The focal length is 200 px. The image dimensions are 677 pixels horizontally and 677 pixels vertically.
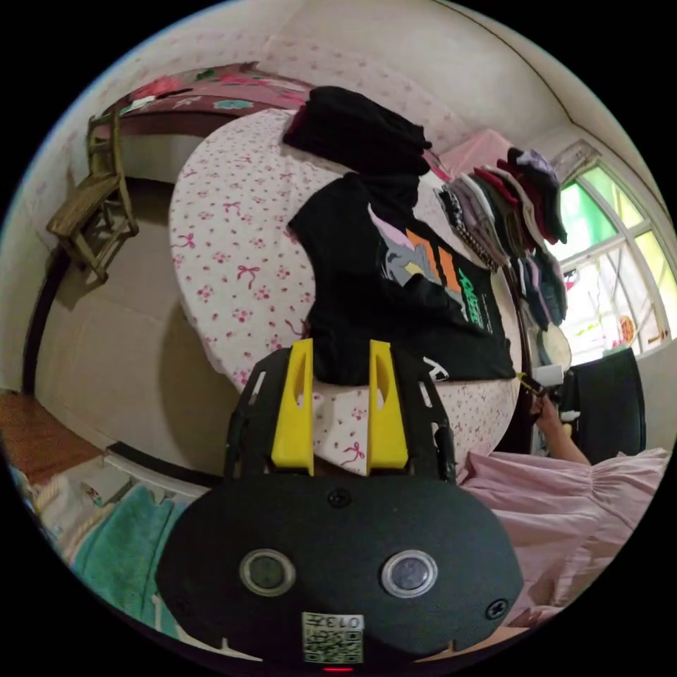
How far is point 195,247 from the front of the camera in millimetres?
176

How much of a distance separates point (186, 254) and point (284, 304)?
13.3 cm

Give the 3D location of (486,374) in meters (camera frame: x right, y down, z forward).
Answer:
(0.354, 0.073, 0.406)

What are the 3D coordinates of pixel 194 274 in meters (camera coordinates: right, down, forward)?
(-0.159, -0.075, 0.172)

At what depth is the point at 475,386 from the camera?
1.234 ft

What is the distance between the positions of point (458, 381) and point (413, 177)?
1.620ft

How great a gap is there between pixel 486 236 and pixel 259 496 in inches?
33.51

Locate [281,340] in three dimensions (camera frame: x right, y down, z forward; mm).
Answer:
(-63, -3, 204)

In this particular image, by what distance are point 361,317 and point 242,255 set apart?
0.545ft

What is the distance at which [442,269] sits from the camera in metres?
0.409

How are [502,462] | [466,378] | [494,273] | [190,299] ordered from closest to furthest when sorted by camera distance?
[190,299], [502,462], [466,378], [494,273]

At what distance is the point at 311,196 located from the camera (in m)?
0.271

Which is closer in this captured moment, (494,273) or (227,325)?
(227,325)

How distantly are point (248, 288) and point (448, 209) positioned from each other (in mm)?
740

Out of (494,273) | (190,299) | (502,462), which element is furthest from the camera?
(494,273)

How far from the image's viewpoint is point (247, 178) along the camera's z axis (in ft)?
0.747

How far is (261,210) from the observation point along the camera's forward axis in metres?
0.227

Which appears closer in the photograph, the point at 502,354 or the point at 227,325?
the point at 227,325

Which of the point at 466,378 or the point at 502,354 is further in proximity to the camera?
the point at 502,354

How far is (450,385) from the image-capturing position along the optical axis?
32.8cm

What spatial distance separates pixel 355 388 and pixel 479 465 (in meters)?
0.308

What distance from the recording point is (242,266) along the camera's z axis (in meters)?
0.200

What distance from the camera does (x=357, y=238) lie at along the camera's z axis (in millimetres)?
292
